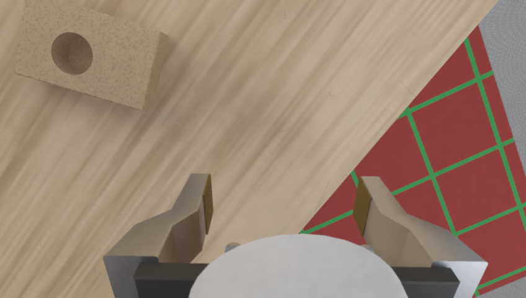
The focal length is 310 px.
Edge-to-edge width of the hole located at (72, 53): 1.9 cm
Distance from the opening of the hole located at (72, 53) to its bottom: 1.4 cm
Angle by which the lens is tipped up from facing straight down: 12 deg
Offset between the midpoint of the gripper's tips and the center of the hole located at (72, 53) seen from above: 11.8 cm
